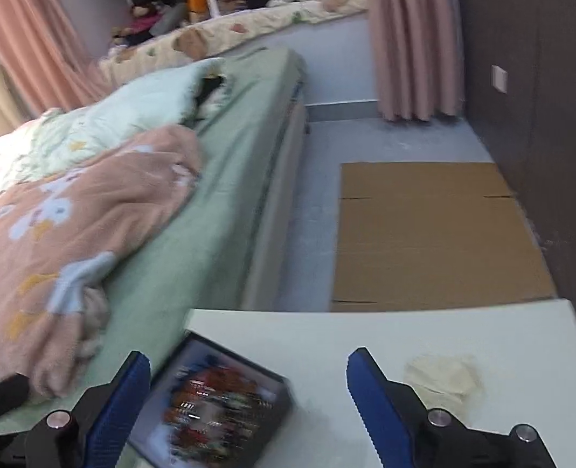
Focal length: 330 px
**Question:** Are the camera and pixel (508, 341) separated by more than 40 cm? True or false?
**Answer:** False

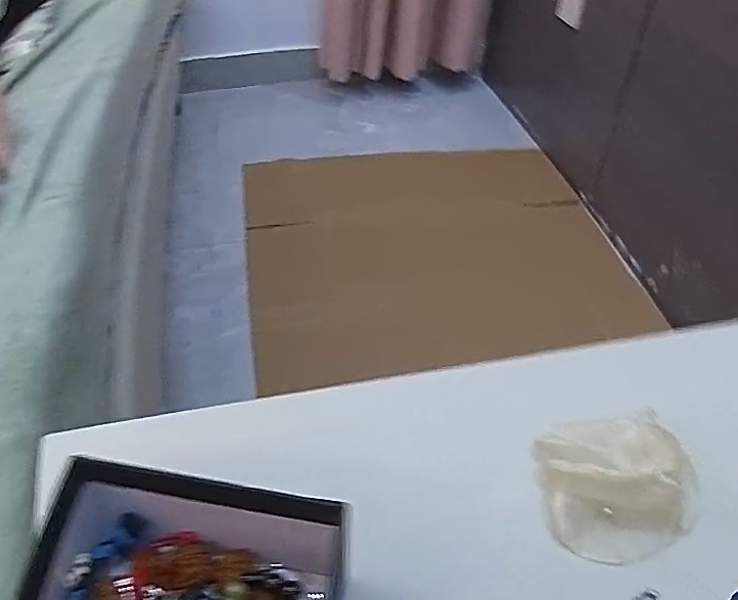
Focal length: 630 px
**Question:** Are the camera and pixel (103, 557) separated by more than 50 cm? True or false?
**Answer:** False

